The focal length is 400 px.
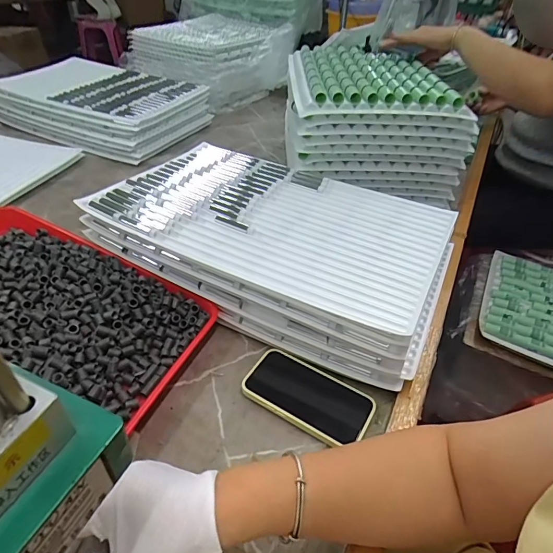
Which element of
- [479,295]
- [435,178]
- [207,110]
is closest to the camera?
[435,178]

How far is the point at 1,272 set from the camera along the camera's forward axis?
530 mm

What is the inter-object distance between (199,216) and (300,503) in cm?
41.2

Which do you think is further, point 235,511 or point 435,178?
point 435,178

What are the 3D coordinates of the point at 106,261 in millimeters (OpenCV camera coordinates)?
(-242, -22, 573)

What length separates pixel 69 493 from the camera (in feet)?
0.529

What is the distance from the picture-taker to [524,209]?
104.8 cm

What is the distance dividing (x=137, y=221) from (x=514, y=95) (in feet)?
2.282

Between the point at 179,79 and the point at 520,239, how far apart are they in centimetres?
107.0

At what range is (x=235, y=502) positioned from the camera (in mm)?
290

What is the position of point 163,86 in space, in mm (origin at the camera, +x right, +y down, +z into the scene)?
(-307, -514, 1089)

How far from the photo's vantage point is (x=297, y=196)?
673 millimetres

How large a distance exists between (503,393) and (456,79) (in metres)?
1.053

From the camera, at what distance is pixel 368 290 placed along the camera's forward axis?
48.9 cm

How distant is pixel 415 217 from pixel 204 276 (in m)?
0.339

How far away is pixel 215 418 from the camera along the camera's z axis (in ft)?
1.522

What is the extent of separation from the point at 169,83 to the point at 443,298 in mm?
953

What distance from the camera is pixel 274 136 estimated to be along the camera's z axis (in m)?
1.156

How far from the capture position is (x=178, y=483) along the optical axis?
0.299m

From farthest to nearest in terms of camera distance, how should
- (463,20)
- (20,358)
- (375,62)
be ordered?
(463,20)
(375,62)
(20,358)

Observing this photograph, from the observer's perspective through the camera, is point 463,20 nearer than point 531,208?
No

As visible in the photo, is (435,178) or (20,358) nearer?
(20,358)

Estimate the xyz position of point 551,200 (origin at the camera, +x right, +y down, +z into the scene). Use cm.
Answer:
(69.8, -19.4, 102.3)
